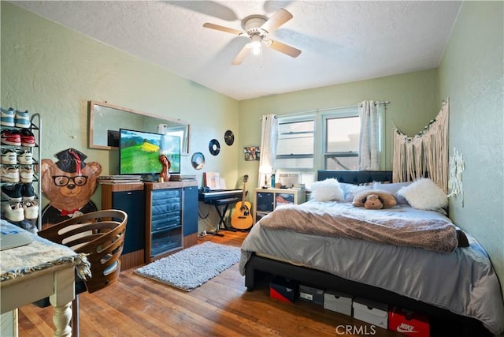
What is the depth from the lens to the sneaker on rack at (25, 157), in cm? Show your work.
Opposite edges: (17, 157), (33, 157)
True span across the line of sight: about 12.9 cm
Span in the image = 33 - 17 = 16 px
Focal length: about 230 px
Distance from the camera = focal length * true span / span in the image = 230 * 12.9 / 16 = 185.4 cm
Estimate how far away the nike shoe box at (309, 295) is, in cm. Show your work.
Opposite edges: (299, 291), (323, 297)
True span across the line of sight: about 21.3 cm
Span in the image = sqrt((323 - 299)^2 + (297 - 291)^2) = 25 px
Distance from the camera = focal length * true span / span in the image = 230 * 21.3 / 25 = 196.0 cm
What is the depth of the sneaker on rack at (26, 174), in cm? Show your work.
Opposite edges: (26, 165), (26, 183)
True span across the line of sight: about 14.2 cm
Span in the image = 183 - 165 = 18 px
Distance from the camera = focal length * true span / span in the image = 230 * 14.2 / 18 = 181.4 cm
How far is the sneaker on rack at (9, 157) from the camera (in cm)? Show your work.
Opposite edges: (9, 148), (9, 165)
True span across the line of sight: about 12.8 cm
Span in the image = 165 - 148 = 17 px
Distance from the camera = focal length * true span / span in the image = 230 * 12.8 / 17 = 173.2 cm
